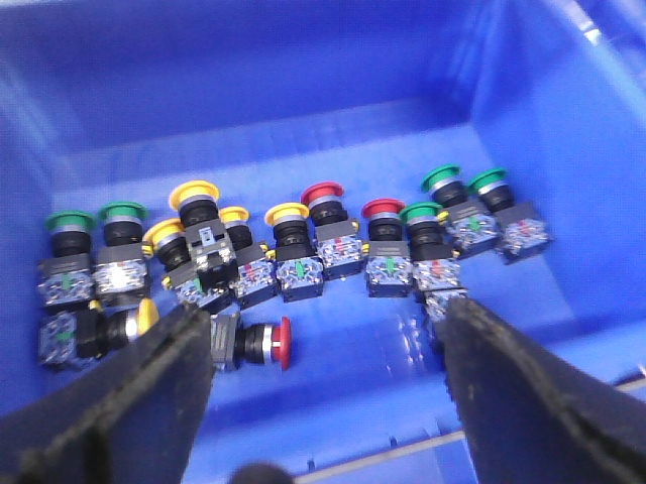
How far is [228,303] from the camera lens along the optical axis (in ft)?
1.25

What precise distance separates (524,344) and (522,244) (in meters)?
0.33

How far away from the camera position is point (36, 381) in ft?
1.10

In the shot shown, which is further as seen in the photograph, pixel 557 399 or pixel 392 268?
pixel 392 268

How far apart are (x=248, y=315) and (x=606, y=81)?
0.30m

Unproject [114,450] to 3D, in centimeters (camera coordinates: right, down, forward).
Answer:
(-3.0, 3.3, 7.2)

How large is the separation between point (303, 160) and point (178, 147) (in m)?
0.12

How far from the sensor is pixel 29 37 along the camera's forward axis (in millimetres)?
355

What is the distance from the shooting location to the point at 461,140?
1.594ft

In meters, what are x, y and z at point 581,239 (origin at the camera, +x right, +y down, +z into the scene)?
(0.190, 0.015, 0.368)

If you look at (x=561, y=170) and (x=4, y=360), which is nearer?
(x=4, y=360)

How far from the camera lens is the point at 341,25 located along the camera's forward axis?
0.41 m

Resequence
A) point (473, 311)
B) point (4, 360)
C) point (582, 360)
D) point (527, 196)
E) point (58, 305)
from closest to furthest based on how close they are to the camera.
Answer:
point (473, 311) → point (582, 360) → point (4, 360) → point (58, 305) → point (527, 196)

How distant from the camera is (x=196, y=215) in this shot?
36.9cm

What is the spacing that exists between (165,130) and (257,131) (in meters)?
0.09

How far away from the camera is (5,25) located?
34.3cm

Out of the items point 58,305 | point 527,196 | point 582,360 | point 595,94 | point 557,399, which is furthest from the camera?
point 527,196

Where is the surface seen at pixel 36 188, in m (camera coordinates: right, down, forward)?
(-0.233, -0.026, 0.404)

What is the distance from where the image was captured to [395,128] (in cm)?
49.2

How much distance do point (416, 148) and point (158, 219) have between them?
247 millimetres

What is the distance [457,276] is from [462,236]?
0.121ft

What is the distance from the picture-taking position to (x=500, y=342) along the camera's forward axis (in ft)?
0.30

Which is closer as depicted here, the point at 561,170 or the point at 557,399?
the point at 557,399
